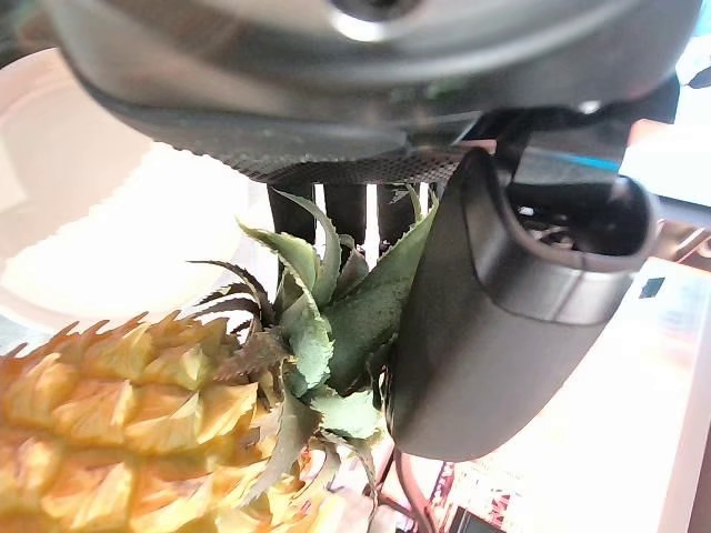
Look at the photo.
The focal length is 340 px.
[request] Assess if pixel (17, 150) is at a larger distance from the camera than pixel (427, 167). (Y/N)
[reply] Y.
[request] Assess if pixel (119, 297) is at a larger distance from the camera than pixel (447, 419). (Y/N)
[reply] Y.
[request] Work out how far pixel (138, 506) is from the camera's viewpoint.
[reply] Around 79 millimeters.
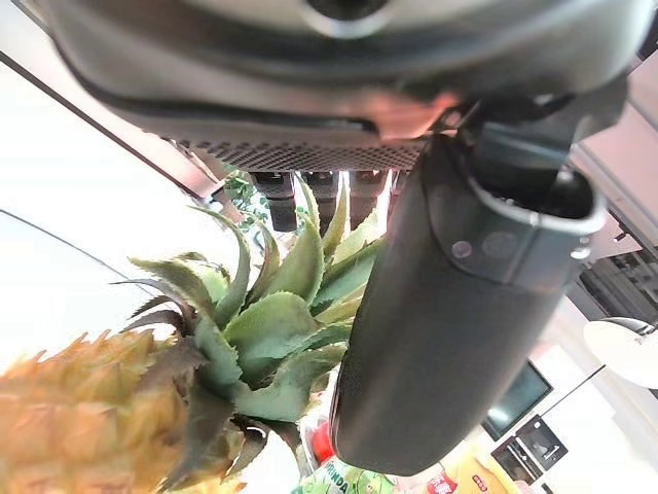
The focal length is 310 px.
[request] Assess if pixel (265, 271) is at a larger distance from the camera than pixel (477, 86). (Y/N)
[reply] Y.
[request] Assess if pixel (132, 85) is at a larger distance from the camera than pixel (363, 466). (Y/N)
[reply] N.
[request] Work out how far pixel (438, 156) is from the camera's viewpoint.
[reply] Around 57 millimeters.
